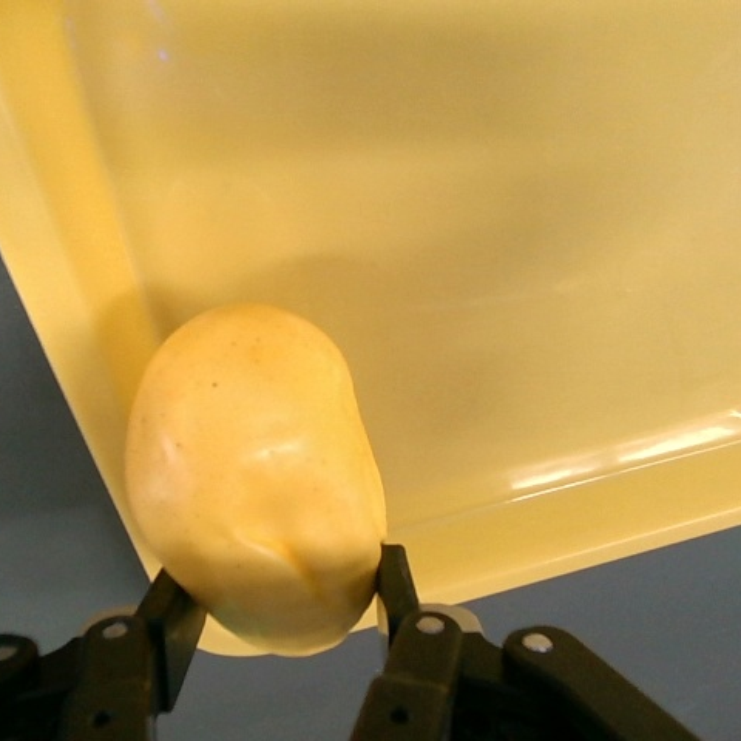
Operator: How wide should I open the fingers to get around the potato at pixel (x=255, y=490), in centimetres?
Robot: 5.5 cm
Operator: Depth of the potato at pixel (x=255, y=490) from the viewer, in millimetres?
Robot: 124 mm
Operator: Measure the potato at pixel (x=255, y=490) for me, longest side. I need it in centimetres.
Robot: 8.5 cm
